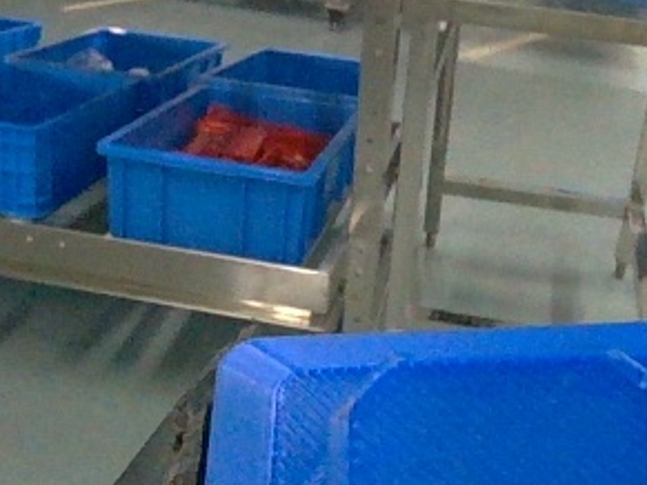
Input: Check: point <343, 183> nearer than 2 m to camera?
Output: yes
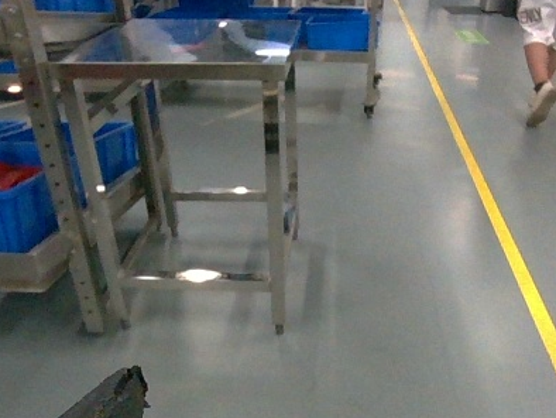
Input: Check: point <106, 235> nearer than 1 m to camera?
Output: no
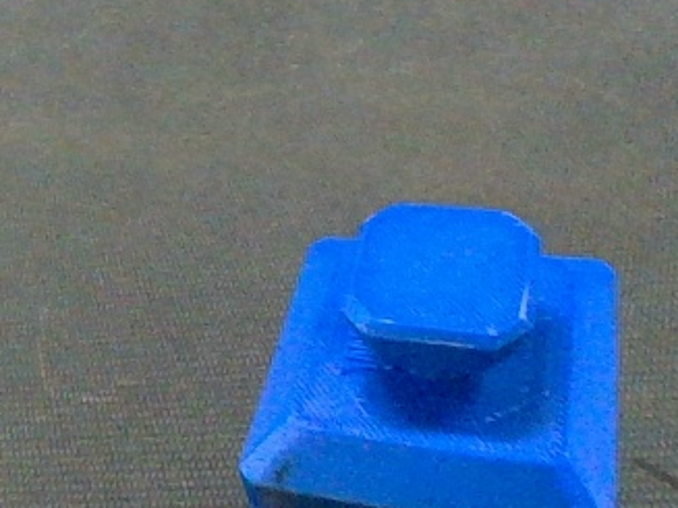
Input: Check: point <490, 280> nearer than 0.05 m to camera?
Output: no
